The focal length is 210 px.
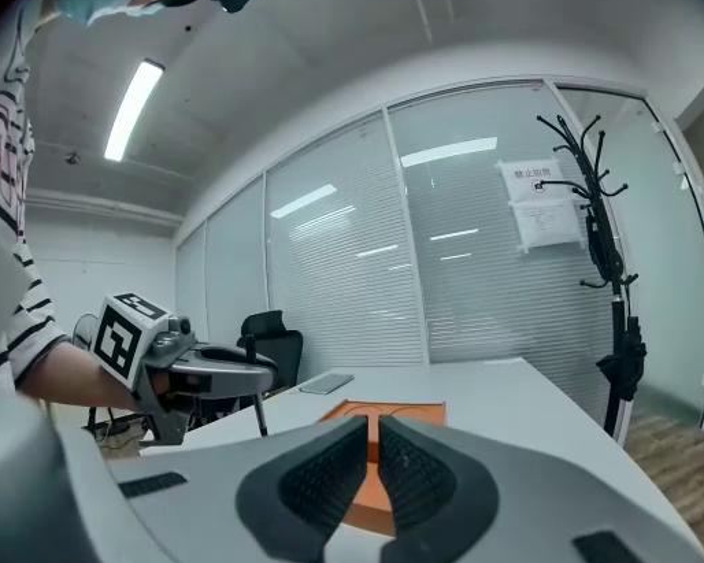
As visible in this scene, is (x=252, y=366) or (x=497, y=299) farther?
(x=497, y=299)

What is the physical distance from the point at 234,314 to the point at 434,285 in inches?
65.77

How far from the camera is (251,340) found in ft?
0.72

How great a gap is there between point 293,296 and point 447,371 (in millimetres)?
1064

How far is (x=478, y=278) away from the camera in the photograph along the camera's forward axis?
0.90 m

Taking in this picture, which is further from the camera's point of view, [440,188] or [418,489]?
[440,188]

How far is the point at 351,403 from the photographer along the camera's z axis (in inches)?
17.73

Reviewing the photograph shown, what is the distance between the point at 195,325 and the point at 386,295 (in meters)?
2.38

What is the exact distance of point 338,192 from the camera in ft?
4.33

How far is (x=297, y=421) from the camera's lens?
526 millimetres

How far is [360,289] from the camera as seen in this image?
3.844 ft

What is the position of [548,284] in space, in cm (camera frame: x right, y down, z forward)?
(91.4, -1.7, 73.4)

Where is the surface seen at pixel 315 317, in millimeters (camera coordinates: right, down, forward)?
(-234, 225, 1300)

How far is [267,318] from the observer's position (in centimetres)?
129.3

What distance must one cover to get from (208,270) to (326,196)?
5.246ft

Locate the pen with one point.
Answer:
(260, 414)

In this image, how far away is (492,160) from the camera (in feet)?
2.97

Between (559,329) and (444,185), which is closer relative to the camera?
(559,329)
